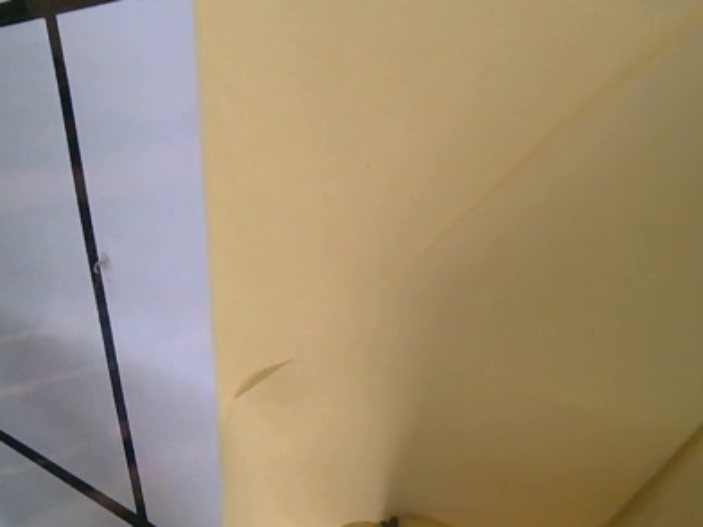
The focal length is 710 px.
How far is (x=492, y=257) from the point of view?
73 mm

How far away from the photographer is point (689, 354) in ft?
0.201

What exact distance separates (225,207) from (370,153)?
0.093 ft

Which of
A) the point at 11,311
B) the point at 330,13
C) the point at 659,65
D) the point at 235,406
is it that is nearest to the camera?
the point at 659,65

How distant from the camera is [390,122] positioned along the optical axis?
7.8 cm

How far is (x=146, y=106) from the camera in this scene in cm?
10.8

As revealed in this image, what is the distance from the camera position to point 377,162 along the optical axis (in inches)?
3.16

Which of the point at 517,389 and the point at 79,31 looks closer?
the point at 517,389

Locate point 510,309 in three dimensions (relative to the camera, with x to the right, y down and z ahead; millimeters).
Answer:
(17, 5, 73)

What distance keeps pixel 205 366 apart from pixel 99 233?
1.28 inches

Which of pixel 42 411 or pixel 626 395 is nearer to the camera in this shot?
pixel 626 395

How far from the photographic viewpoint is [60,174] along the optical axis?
0.131 metres

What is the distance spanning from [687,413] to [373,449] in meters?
0.042

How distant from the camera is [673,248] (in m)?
0.060

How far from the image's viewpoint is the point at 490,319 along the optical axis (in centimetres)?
7.5

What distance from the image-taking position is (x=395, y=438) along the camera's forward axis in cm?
8.9

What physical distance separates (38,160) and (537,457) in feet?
0.352

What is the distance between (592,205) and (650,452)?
24 millimetres

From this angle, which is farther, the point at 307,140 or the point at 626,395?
the point at 307,140

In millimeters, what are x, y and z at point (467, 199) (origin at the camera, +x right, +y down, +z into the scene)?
(12, -7, 73)

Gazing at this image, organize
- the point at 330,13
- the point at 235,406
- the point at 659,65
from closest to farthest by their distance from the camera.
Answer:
1. the point at 659,65
2. the point at 330,13
3. the point at 235,406

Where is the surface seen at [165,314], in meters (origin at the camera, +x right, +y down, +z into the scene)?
(-0.031, 0.009, 0.118)

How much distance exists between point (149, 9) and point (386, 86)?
44 millimetres
